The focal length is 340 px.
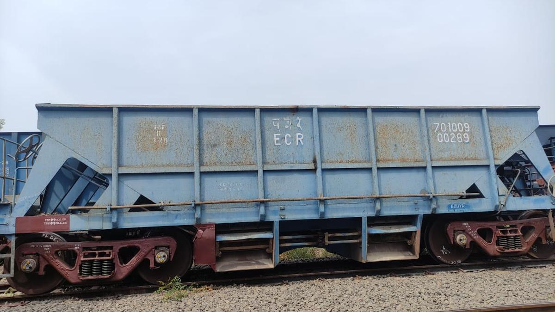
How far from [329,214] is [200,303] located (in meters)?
2.65

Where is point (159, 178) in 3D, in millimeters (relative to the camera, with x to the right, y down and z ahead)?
(-2054, 394, 5980)

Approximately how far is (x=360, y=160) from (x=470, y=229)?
263 cm

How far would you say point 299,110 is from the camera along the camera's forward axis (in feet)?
21.5

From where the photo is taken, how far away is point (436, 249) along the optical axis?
23.2ft

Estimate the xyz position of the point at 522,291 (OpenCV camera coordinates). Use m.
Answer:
(3.77, 2.09, 5.30)

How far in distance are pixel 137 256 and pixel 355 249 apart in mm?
4075

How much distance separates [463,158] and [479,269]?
2.24 m

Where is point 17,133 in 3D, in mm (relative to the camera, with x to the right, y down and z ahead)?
(-7017, -611, 9281)

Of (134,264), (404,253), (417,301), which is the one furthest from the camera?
(404,253)

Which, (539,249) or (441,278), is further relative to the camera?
(539,249)

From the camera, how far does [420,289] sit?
5.45m

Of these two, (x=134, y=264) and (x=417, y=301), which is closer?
(x=417, y=301)

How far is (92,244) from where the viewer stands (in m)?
5.78

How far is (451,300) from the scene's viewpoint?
4953mm

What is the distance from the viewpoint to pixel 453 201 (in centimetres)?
676

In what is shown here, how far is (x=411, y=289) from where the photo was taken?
17.9ft

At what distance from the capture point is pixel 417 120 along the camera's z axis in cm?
693

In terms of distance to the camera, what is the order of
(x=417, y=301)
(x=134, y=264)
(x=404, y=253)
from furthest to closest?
(x=404, y=253), (x=134, y=264), (x=417, y=301)

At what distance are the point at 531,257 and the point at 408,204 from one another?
338 centimetres

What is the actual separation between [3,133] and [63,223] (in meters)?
5.70

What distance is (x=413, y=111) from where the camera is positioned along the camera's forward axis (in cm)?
693

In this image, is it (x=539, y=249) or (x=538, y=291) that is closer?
(x=538, y=291)
